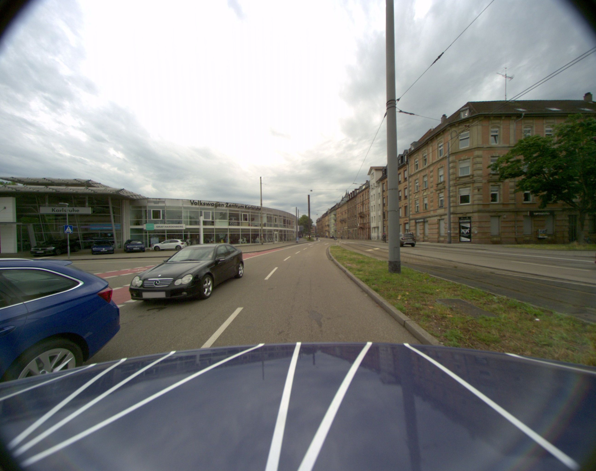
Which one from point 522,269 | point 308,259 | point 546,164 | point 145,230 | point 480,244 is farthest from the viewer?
point 145,230

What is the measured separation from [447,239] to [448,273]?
78.2 feet

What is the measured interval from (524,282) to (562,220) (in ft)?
101

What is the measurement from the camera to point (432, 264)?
36.6ft

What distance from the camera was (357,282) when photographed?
6700 mm

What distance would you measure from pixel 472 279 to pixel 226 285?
8.79 meters

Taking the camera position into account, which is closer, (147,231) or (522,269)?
(522,269)

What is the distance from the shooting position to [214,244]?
34.0 meters

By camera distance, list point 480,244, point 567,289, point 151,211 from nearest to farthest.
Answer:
point 567,289, point 480,244, point 151,211

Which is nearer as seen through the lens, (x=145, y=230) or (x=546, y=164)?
(x=546, y=164)

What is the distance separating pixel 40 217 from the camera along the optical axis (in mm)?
26106

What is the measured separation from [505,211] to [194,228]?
135ft

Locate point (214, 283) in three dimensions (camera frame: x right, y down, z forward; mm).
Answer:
(-2386, 1288, 5895)

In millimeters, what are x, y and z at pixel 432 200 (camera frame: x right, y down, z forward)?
(18077, -5080, 28445)

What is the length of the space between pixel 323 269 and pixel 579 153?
22810 millimetres

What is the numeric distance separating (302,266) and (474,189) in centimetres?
2637

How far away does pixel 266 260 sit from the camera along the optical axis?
1475 cm

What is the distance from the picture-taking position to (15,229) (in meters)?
23.0

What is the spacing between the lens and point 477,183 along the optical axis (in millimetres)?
25155

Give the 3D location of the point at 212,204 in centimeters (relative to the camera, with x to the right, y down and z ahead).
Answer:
(-1344, -519, 3232)

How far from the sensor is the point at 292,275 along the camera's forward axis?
29.4 ft

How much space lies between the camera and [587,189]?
61.4ft
